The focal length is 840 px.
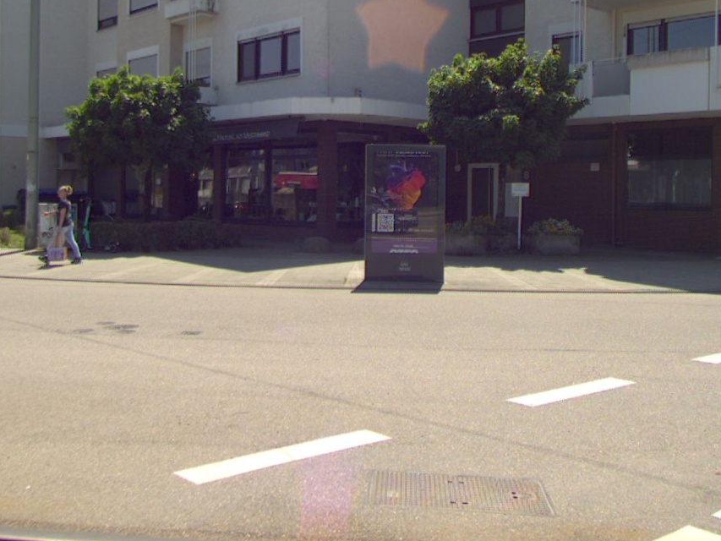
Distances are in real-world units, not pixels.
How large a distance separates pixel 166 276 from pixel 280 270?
2.23 metres

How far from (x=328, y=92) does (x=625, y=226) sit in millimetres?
8638

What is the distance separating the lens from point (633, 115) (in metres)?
21.9

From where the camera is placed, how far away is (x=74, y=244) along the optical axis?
1697 cm

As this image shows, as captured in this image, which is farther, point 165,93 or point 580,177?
point 580,177

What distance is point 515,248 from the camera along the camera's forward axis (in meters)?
19.9

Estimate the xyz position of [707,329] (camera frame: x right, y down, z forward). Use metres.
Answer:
(4.02, 0.64, 10.21)

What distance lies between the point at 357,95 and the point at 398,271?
7.04 m

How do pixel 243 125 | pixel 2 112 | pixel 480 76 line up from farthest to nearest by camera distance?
pixel 2 112, pixel 243 125, pixel 480 76

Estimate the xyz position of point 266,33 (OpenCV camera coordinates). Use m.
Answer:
(-2.72, -6.63, 23.80)

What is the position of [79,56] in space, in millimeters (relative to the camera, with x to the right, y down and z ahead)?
(-10926, -8000, 31429)

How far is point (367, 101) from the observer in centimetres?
2063

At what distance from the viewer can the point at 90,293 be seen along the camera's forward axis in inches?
504

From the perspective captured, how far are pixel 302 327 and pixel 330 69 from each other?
538 inches

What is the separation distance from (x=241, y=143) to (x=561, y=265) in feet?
44.5

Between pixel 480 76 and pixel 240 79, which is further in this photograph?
pixel 240 79

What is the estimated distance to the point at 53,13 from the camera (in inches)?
1202

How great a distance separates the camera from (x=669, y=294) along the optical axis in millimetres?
13873

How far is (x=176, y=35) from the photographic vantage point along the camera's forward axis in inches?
1051

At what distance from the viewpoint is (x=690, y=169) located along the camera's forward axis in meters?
22.3

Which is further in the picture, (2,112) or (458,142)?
(2,112)

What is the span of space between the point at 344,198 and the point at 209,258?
800cm

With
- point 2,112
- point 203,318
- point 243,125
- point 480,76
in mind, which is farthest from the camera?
point 2,112
